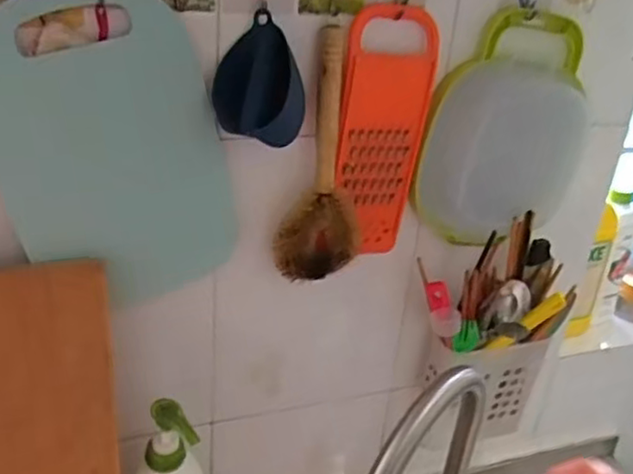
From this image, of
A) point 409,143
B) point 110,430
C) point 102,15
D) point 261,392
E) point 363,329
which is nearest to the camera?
point 102,15

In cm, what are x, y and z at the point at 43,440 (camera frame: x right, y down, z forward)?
(-22.7, 17.0, 55.4)

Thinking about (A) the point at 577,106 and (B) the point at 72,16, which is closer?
(B) the point at 72,16

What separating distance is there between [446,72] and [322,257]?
0.208 meters

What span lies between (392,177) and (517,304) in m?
0.207

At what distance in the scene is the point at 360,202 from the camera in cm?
64.6

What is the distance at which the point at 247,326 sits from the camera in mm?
681

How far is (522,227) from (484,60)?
170 mm

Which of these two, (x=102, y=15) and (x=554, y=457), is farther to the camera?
(x=554, y=457)

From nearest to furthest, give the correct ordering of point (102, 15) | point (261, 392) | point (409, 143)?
point (102, 15)
point (409, 143)
point (261, 392)

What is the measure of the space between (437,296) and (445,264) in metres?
0.096

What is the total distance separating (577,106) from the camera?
2.136ft

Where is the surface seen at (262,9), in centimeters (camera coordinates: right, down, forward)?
(-4.3, -18.0, 52.7)

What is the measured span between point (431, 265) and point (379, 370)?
0.211 meters

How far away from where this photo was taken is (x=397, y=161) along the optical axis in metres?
0.635

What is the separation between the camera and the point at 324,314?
3.032 feet

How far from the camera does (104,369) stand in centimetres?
55.7

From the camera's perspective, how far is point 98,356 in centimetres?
55.4

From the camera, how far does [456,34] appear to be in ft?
2.000

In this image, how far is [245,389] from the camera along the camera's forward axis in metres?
0.713

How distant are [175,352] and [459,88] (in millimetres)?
374

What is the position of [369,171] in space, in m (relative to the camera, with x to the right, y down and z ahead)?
(0.050, -0.063, 0.632)

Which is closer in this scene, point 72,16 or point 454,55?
point 72,16
